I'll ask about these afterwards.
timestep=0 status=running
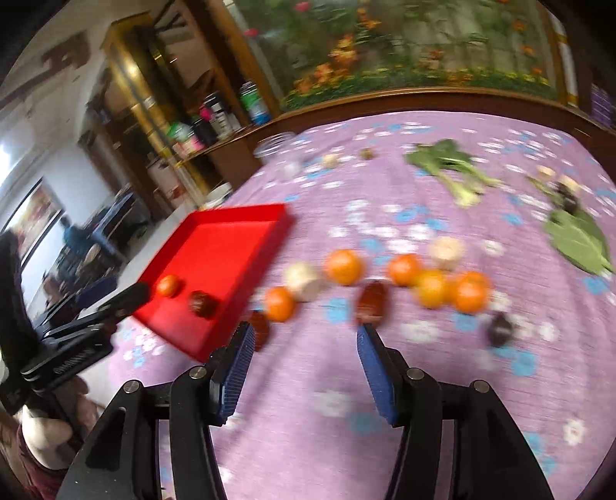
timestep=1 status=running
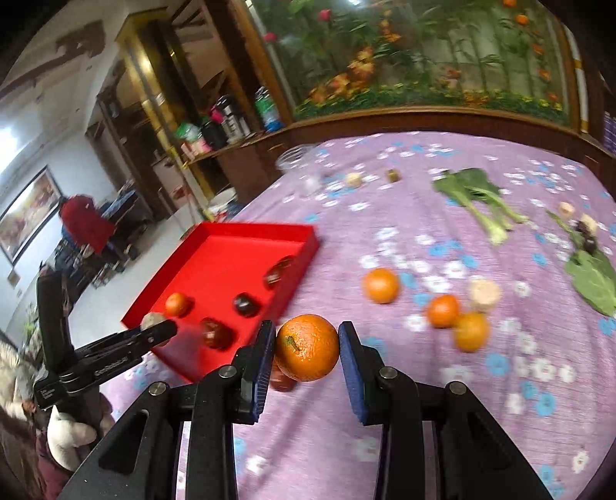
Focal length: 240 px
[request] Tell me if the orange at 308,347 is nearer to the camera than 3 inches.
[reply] no
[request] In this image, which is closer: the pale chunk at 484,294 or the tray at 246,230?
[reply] It's the pale chunk.
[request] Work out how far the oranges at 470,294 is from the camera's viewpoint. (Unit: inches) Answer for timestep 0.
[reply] 5.9 inches.
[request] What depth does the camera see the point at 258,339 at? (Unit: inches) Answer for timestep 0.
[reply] Approximately 8.3 inches.
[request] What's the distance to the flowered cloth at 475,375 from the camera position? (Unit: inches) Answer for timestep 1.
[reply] The flowered cloth at 475,375 sits about 5.6 inches away.
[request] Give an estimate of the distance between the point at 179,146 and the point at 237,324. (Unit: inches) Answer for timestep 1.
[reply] The distance is about 82.8 inches.
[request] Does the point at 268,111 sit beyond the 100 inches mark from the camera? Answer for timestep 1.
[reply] no
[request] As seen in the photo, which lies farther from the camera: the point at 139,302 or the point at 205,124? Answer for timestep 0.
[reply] The point at 205,124 lies farther out.
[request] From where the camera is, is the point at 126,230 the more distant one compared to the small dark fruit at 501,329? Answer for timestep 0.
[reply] yes
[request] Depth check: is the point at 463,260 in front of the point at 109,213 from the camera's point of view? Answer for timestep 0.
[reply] yes
